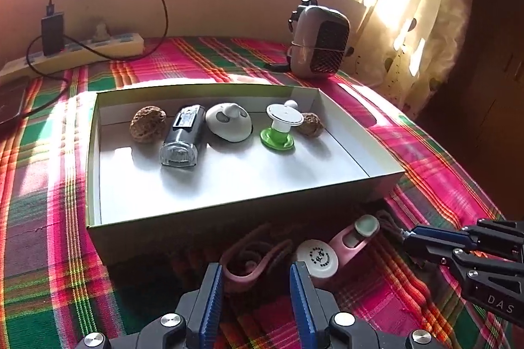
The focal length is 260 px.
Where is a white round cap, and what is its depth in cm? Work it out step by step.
Location: (321, 259)
Endpoints: (303, 242), (333, 275)
Span in the image = sqrt((333 - 303)^2 + (275 - 242)^2) = 45 px
Physical span ≈ 2.6 cm
Depth = focal length * physical span / span in the image = 260 * 2.6 / 45 = 15.0 cm
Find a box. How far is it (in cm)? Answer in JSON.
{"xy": [145, 205], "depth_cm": 16.1}
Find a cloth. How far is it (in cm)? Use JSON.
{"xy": [408, 43], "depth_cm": 61.8}
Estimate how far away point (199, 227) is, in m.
0.136
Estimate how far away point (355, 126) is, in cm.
24.7
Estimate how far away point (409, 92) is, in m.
0.737
